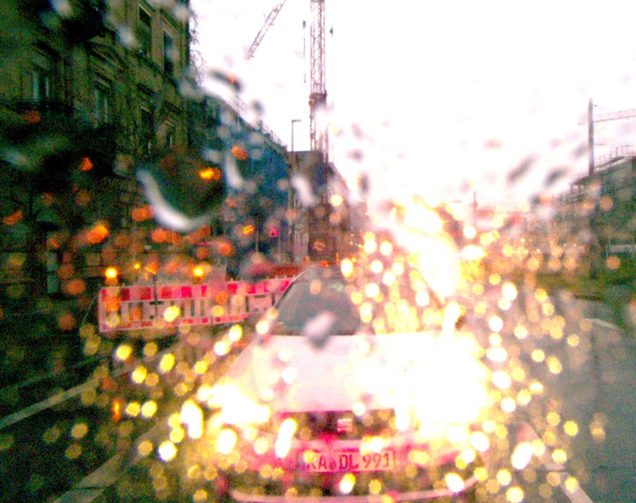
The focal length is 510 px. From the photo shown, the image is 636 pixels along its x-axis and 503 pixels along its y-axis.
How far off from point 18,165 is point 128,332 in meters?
6.07

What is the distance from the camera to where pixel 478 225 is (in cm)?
6507

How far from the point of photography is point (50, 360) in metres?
9.83

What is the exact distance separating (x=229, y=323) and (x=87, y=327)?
2.85m

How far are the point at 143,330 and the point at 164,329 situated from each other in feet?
1.28

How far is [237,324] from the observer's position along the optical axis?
1163 cm

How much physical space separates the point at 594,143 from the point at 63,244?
81.3ft

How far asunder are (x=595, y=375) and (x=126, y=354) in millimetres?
8337

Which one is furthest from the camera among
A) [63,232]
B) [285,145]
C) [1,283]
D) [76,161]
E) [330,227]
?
[285,145]

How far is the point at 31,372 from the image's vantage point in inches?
332

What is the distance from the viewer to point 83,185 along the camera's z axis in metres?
16.8

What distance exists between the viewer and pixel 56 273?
54.7ft

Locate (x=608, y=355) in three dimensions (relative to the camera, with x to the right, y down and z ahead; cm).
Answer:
(449, 159, 727)

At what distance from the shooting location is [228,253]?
83.6 ft

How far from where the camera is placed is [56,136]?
1408 cm

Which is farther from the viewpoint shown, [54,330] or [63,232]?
[63,232]

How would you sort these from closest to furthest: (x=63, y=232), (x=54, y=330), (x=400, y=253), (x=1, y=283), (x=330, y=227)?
1. (x=54, y=330)
2. (x=1, y=283)
3. (x=63, y=232)
4. (x=400, y=253)
5. (x=330, y=227)

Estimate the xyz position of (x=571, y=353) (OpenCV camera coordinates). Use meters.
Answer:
(4.04, 1.60, 7.54)

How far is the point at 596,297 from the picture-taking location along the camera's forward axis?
47.2 ft

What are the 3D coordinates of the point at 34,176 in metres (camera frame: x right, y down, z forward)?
(-7.23, -1.96, 14.71)

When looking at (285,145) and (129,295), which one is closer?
(129,295)

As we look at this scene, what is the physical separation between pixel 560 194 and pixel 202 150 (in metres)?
21.3

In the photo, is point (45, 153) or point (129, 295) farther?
point (45, 153)
